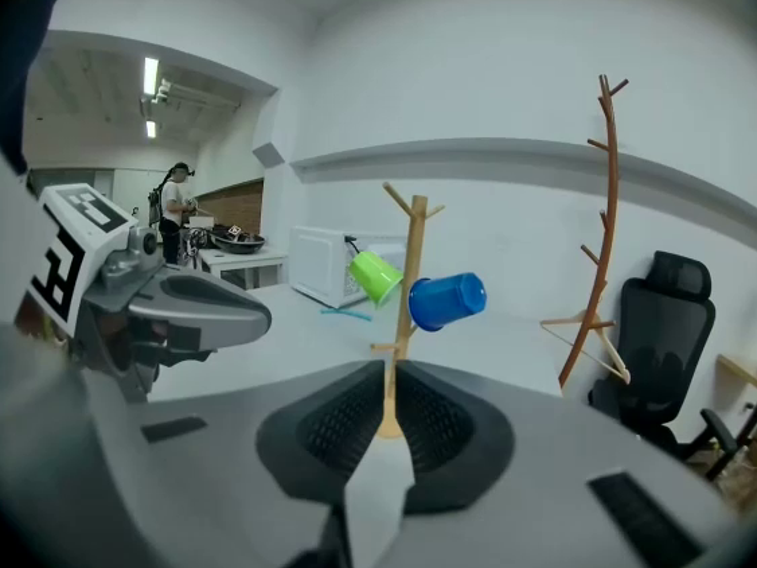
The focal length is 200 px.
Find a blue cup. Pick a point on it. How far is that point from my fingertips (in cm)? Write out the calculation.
Where the fingertips would meet: pixel (376, 354), depth ≈ 10.7 cm
Blue cup: pixel (437, 302), depth ≈ 22.5 cm
Forward = object depth - fingertip depth = 22.5 - 10.7 = 11.8 cm
Right of the fingertips ≈ 6.3 cm
Down from the fingertips ≈ -0.4 cm
Distance = sqrt(forward^2 + right^2 + down^2) = sqrt(11.8^2 + 6.3^2 + (-0.4)^2) = 13.4 cm
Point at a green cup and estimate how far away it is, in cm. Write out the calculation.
Location: (374, 275)
Edge pixels: (363, 289), (384, 261)
Span in pixels = sqrt((384 - 363)^2 + (289 - 261)^2) = 35 px
Physical span ≈ 5.2 cm
Distance = focal length * physical span / span in pixels = 200 * 5.2 / 35 = 29.7 cm
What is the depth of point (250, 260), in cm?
117.3
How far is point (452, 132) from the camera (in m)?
0.838
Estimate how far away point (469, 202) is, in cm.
96.0
